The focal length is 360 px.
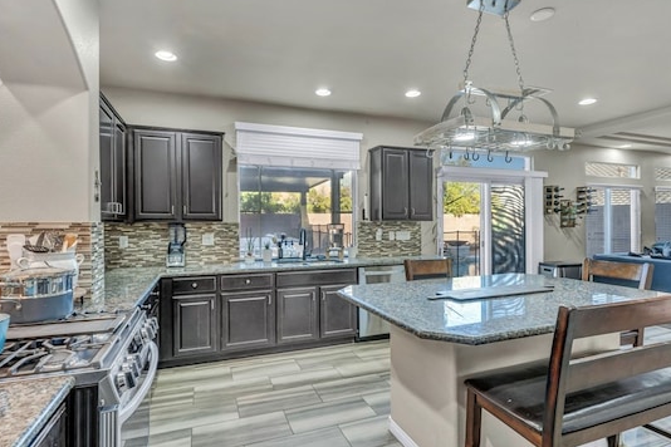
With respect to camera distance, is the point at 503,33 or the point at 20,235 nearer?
the point at 20,235

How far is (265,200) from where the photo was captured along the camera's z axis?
441cm

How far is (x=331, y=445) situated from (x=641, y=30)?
379cm

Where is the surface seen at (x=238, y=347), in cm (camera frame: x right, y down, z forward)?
(-96, 123, 355)

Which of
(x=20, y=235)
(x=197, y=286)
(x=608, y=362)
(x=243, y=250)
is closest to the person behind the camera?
(x=608, y=362)

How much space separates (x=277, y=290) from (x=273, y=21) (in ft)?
7.85

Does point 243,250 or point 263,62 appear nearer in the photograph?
point 263,62

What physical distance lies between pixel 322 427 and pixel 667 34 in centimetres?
399

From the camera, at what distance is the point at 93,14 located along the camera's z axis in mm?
2331

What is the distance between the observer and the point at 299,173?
4.58 m

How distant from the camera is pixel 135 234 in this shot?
3.81m

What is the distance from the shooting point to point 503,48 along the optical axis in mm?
3153

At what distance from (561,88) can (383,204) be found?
2.34 metres

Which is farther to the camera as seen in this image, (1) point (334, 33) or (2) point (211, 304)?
(2) point (211, 304)

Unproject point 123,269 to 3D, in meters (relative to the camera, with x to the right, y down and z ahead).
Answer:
(-2.17, 0.47, 3.69)

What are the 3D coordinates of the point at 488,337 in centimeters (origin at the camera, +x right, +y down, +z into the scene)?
(57, 42, 134)

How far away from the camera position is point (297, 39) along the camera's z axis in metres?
2.94

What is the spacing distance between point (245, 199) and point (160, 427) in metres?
2.56

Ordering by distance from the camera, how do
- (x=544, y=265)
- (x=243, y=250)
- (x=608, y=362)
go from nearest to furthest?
(x=608, y=362), (x=243, y=250), (x=544, y=265)

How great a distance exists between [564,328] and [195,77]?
3665mm

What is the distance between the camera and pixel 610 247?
23.0 feet

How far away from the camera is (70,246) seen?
6.36ft

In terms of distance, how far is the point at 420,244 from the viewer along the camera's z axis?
17.0 ft
